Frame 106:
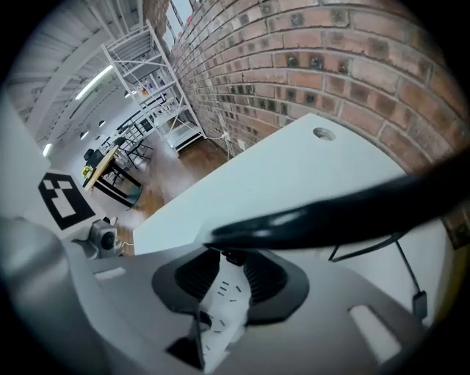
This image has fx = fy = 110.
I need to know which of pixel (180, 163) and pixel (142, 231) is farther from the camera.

That would be pixel (180, 163).

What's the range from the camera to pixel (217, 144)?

Roughly 59.2 inches from the viewpoint.

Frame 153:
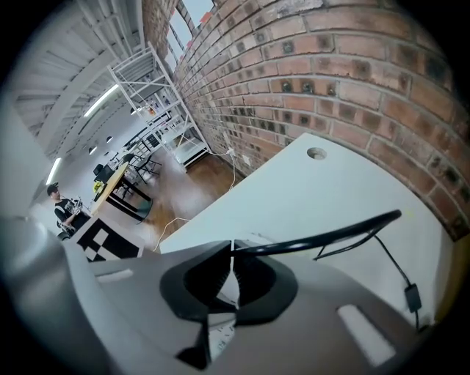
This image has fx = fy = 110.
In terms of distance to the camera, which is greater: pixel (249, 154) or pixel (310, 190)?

Pixel (249, 154) is further.

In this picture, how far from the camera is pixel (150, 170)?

The depth is 95.6 inches.

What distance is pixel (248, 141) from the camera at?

Roughly 28.9 inches from the viewpoint.

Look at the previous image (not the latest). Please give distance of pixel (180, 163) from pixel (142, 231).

65.0 inches or so.

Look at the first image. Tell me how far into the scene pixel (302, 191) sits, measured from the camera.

6.3 inches, roughly.

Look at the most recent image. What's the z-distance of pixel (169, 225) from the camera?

50.9 inches or so.

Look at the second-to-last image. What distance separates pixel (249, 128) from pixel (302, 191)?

That's roughly 24.1 inches.

